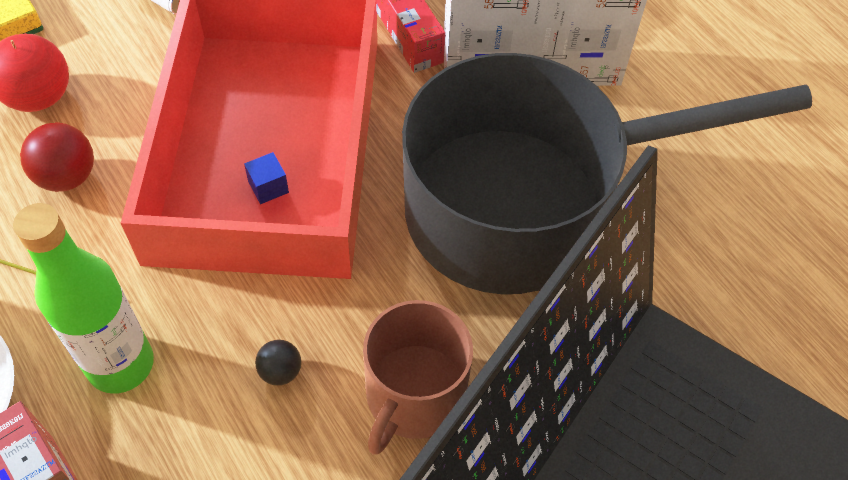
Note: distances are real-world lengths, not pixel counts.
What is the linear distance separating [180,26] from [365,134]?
0.708 ft

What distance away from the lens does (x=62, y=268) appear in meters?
0.68

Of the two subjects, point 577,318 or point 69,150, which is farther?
point 69,150

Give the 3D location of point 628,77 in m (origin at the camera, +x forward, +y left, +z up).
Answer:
(1.037, -0.223, 0.177)

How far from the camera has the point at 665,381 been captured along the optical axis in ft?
2.74

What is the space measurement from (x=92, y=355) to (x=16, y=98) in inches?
12.88

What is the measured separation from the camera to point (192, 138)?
0.97 meters

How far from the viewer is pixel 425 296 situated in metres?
0.89

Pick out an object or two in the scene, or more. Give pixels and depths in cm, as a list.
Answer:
- cube [266, 178]: 91.4 cm
- mug [415, 367]: 84.6 cm

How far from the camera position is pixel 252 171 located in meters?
0.92

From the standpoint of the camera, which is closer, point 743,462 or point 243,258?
point 743,462

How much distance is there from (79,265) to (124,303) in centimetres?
7.3

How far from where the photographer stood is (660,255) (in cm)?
91.9

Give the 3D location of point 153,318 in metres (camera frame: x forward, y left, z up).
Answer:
(0.870, 0.247, -0.072)

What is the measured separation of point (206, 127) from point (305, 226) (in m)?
0.22

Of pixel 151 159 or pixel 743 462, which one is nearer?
pixel 743 462

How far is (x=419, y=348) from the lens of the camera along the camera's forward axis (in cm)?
85.6

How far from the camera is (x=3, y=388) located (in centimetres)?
80.8
